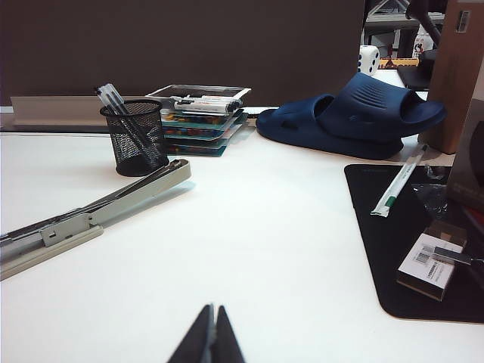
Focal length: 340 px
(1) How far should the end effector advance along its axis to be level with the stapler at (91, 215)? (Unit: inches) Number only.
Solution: 9.8
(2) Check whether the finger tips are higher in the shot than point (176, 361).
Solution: yes
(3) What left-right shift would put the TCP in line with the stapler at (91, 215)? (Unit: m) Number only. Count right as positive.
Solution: -0.173
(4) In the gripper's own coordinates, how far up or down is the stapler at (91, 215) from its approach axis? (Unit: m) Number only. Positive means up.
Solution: -0.159
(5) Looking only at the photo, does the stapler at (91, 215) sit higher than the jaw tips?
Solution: yes
